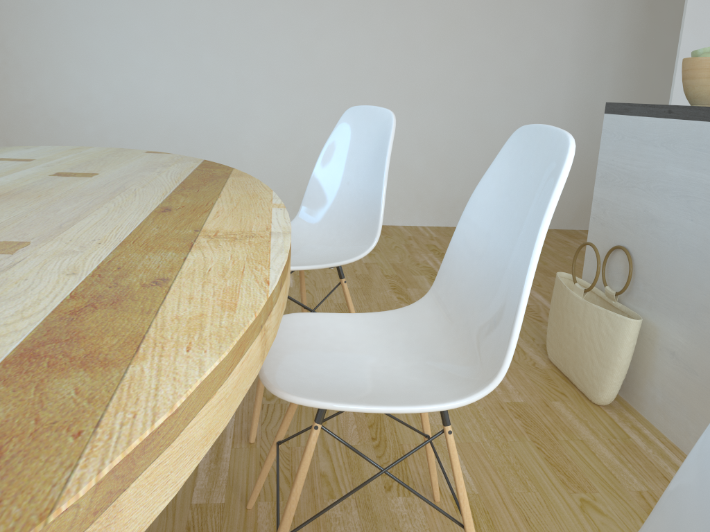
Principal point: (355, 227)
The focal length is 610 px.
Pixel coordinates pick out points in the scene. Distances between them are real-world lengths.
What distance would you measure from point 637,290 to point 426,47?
8.97 ft

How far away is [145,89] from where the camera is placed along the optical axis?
4.07 m

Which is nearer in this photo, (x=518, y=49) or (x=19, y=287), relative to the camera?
(x=19, y=287)

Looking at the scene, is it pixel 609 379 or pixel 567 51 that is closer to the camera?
pixel 609 379

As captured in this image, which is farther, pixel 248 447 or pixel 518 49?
pixel 518 49

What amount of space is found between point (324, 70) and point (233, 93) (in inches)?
25.2

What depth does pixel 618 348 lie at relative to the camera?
1.86 metres

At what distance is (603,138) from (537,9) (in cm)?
245

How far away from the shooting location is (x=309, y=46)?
13.6ft

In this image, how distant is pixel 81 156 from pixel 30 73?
2759 mm

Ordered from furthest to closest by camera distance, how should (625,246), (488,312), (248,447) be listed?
(625,246), (248,447), (488,312)

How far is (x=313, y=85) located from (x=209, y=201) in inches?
126

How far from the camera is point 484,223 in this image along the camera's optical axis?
121 centimetres

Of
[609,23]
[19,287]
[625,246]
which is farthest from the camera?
[609,23]

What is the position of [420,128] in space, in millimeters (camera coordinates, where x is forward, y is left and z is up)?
(4360, -466, 703)

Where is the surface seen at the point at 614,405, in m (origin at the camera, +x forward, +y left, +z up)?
(1.97, -0.83, -0.57)

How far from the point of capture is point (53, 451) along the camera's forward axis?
1.17 ft

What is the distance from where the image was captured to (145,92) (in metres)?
4.08

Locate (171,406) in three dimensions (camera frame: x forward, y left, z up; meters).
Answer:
(0.41, 0.12, -0.12)

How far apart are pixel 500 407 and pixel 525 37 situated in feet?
10.3

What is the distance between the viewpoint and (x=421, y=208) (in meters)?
4.49

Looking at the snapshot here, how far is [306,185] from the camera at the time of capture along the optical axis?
435 cm

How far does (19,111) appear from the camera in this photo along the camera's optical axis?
13.1 ft
